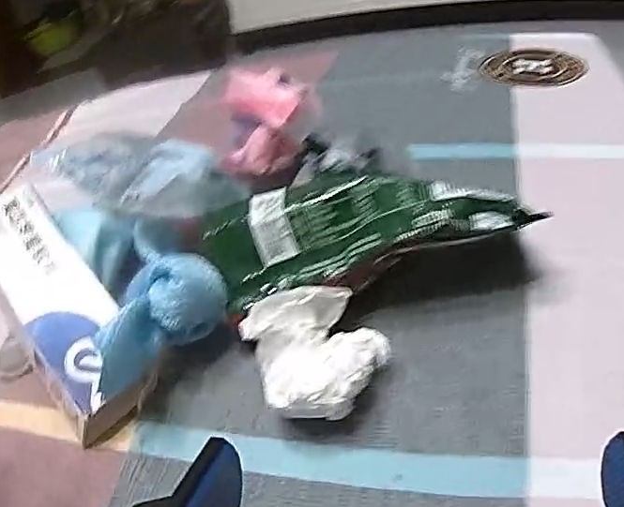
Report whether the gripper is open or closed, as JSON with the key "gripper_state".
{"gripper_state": "open"}

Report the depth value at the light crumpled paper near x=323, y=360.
7.7 in

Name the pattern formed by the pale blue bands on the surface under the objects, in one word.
Stripes

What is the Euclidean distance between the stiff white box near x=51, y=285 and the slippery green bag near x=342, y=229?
5.3 in

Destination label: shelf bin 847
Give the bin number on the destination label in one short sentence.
The destination is shelf bin 847.

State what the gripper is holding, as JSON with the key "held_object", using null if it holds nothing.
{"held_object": null}

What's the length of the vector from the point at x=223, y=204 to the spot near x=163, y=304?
2.7 in

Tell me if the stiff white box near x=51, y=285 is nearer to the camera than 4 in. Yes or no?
no

